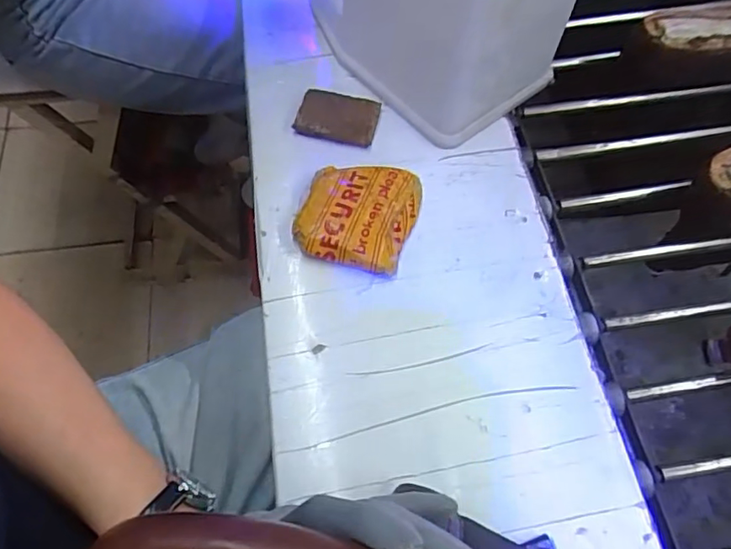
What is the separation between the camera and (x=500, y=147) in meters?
0.495

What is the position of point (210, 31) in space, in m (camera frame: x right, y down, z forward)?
(-0.182, -0.286, 0.654)

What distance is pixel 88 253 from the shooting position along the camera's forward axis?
51.28 inches

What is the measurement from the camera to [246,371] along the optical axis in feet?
1.508

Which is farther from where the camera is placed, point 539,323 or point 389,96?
point 389,96

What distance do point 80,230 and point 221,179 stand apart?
873 mm

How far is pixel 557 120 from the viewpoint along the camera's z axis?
2.030 ft

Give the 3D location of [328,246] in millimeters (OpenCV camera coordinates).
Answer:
(-28, -21, 427)

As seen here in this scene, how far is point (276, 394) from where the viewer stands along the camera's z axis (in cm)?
39.1

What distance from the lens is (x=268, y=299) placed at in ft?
1.392

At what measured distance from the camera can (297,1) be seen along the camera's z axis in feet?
1.910

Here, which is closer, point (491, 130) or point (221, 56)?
point (491, 130)

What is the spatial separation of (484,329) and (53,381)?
283mm

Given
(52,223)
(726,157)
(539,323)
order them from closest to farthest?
(539,323) → (726,157) → (52,223)

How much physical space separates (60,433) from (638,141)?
54.2cm

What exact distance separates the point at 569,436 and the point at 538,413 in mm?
23

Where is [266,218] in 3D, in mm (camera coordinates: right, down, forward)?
(-81, -46, 457)

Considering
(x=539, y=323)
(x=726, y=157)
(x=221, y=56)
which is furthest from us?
(x=221, y=56)

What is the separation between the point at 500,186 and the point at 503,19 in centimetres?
13.0

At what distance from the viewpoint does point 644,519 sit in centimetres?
36.4

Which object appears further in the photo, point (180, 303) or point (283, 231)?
point (180, 303)

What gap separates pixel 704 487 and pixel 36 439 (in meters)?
0.580

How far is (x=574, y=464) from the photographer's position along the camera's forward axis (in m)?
0.376
